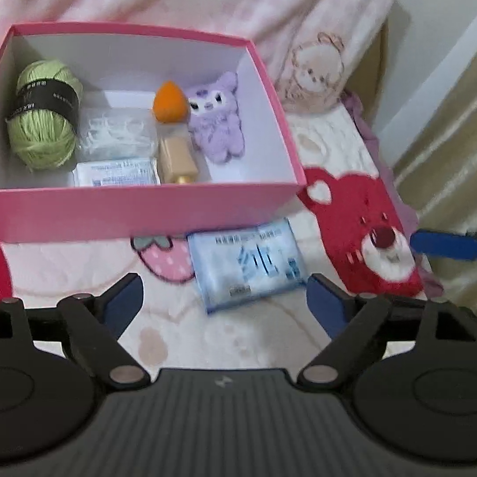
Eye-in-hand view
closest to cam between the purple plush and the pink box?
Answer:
The pink box.
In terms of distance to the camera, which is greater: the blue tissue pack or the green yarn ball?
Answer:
The blue tissue pack.
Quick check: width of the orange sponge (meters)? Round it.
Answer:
About 0.04 m.
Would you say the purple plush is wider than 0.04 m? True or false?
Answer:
True.
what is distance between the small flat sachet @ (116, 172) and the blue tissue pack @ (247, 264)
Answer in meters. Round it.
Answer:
About 0.17 m.
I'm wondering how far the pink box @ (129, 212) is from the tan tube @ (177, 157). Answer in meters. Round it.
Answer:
About 0.11 m.
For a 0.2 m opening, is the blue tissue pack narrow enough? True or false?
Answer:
True.
